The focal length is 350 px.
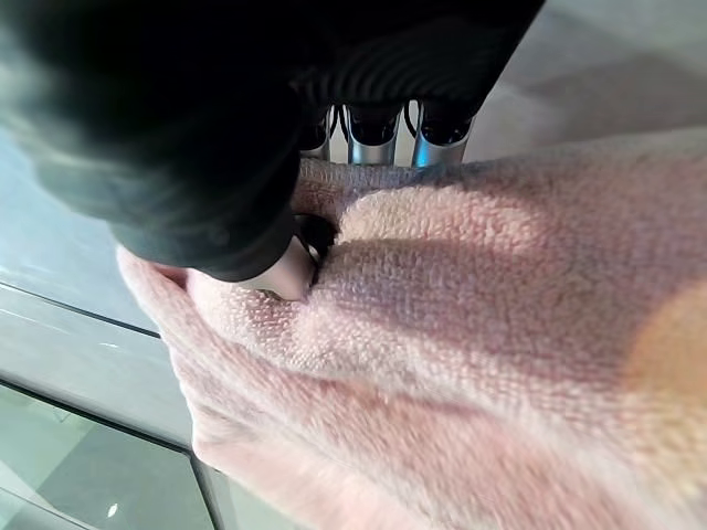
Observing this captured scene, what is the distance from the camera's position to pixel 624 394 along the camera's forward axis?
0.334 ft

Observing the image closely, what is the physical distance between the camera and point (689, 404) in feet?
0.31

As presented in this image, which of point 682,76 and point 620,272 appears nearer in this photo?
point 620,272

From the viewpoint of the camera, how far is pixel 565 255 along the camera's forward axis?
107 mm

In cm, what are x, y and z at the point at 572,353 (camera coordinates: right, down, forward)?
(7.2, 2.2, 10.6)

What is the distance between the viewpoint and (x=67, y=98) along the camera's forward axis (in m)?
0.04

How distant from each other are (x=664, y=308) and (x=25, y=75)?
0.15 m

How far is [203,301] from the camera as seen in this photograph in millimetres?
95

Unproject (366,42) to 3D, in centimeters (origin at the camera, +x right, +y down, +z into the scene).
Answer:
(0.6, -4.4, 6.4)

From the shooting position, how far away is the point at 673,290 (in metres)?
0.10

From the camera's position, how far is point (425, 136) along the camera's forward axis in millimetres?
108

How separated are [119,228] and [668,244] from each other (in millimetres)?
141

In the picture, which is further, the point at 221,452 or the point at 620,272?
the point at 221,452

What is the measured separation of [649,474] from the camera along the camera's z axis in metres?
0.10

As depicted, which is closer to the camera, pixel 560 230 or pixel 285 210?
pixel 285 210

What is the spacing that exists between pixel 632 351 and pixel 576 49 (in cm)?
13.2

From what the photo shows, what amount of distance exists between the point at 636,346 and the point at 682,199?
44 millimetres
